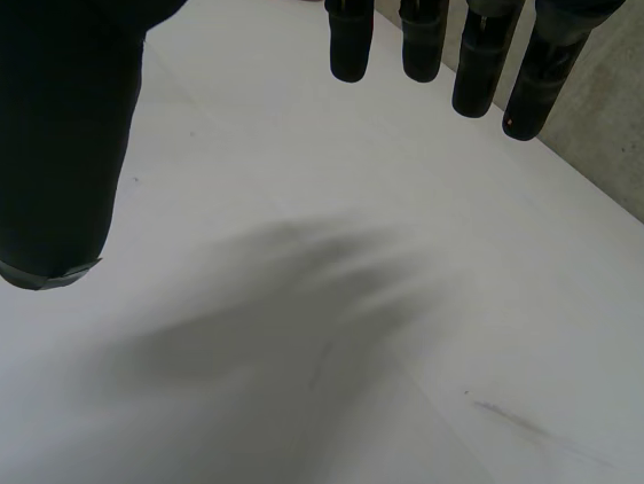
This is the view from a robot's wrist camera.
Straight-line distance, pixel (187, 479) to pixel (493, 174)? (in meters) Looks like 0.394 m.
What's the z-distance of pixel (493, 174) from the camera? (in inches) Close to 17.3 in.
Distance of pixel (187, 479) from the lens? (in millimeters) Roughly 136 mm.
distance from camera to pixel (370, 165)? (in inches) 13.2 in or so.
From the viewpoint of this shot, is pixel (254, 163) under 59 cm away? Yes
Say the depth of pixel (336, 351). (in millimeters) 196 mm, roughly.
